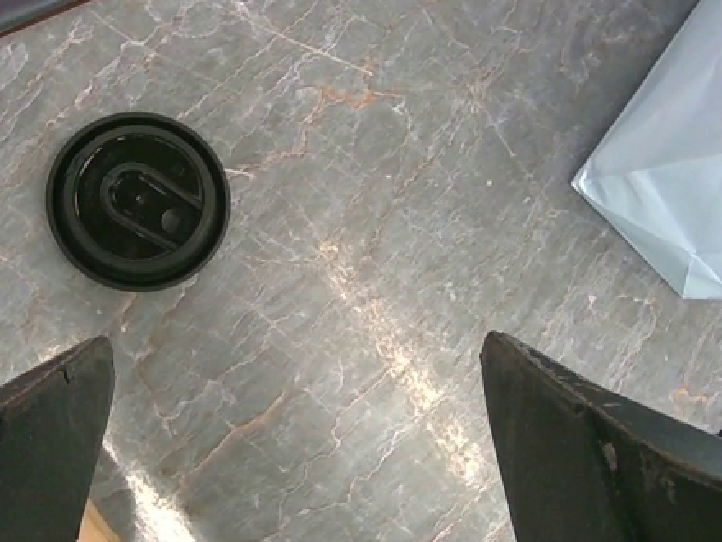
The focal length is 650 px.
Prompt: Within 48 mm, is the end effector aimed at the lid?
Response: No.

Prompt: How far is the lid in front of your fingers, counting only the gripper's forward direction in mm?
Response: 142 mm.

